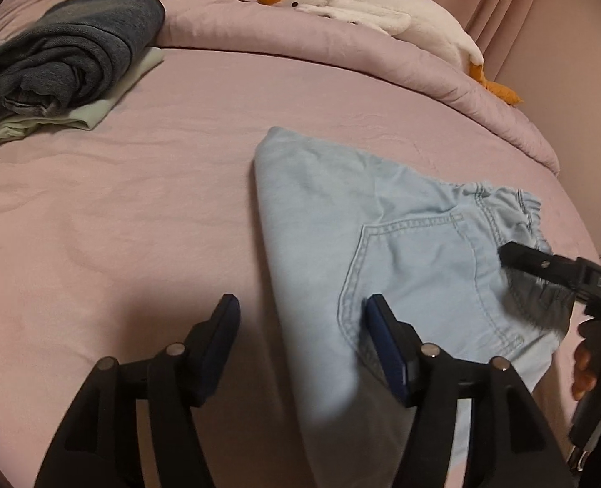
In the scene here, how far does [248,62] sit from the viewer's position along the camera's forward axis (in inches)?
10.81

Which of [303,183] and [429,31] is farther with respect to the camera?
[429,31]

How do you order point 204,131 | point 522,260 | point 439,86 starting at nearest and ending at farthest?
point 522,260 < point 204,131 < point 439,86

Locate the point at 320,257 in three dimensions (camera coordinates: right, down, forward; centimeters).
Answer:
(0.9, 0.6, 11.7)

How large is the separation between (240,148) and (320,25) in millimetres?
304

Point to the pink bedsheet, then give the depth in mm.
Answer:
(137, 212), 127 mm

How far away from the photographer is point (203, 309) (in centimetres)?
11.0

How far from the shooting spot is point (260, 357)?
0.345 ft

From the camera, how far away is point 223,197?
148mm

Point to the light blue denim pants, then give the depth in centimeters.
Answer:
[395,255], 13.1 centimeters

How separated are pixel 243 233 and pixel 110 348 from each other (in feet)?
0.307

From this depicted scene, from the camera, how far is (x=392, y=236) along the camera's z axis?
0.136 metres

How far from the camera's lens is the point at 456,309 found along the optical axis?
0.129 m

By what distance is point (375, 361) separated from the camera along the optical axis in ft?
0.329

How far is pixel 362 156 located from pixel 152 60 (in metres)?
0.284

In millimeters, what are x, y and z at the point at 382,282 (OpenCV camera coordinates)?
(41, 19, 122)

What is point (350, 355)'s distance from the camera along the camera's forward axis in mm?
99

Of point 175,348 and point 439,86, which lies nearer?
point 175,348

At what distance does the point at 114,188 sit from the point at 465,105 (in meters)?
0.587
